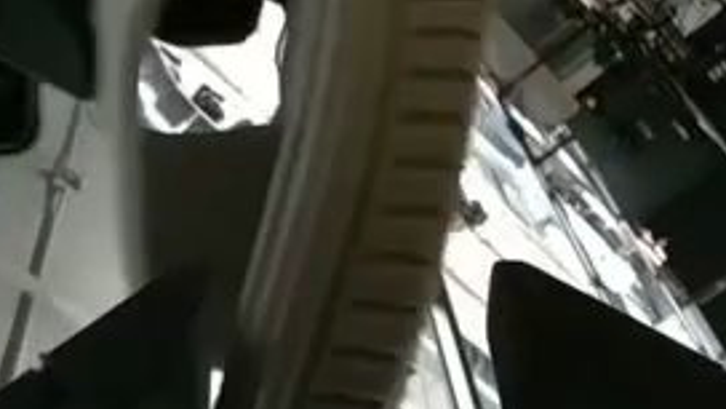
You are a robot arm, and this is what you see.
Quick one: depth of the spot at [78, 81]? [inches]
7.1 in.

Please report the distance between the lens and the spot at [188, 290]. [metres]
0.095 m.

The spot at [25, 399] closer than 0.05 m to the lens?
No.

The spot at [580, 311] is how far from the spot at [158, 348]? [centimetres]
4.3 cm.

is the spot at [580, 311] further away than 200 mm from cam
No.

